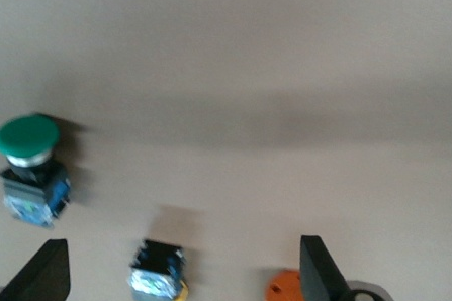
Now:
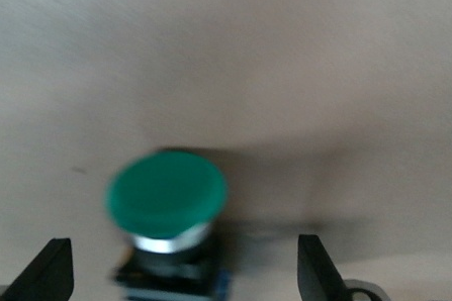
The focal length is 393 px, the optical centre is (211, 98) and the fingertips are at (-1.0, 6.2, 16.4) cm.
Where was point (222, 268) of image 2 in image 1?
[56, 178]
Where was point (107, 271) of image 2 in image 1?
out of view
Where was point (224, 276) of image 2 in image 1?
[58, 183]
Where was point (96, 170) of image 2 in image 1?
[1, 117]
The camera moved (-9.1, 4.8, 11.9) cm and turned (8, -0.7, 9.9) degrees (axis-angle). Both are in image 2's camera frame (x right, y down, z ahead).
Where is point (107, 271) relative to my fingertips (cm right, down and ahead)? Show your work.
Match in image 1: out of view, so can't triangulate
Depth by eye ~ 16.7 cm
Right of the camera = (x - centre x) * depth / focal length = (107 - 211) * 16.7 / 393 = -4.4 cm
Down from the camera = (y - centre y) * depth / focal length = (271 - 98) * 16.7 / 393 = 7.4 cm
Offset = (right, down, depth) - fingertips = (-4.4, 7.4, 16.7) - (-1.0, 6.2, 16.4) = (-3.4, 1.2, 0.3) cm
Would the fingertips close on that exact spot? maybe
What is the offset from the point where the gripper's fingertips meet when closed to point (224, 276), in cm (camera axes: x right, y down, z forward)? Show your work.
Match in image 1: (58, 183)
Lens distortion: small
Without the rotation = (58, 183) rotated by (-8, 0.7, -9.9) degrees = (79, 268)
Disparity in x = 79 - 224 = -145 px
Pixels from centre = 79 - 211 = -132 px
Depth = (focal length * move right - pixels from centre * move ahead) / disparity = (393 * (-9.1) - (-132) * 11.9) / (-145) = (-3576.3 - (-1570.8)) / (-145) = -2005.5 / (-145) = 13.8 cm
Right of the camera = (x - centre x) * depth / focal length = (224 - 211) * 13.8 / 393 = 0.5 cm
Down from the camera = (y - centre y) * depth / focal length = (276 - 98) * 13.8 / 393 = 6.3 cm
Offset = (right, down, depth) - fingertips = (0.5, 6.3, 13.8) - (-1.0, 6.2, 16.4) = (1.5, 0.1, -2.6) cm
Would the fingertips close on that exact spot? maybe
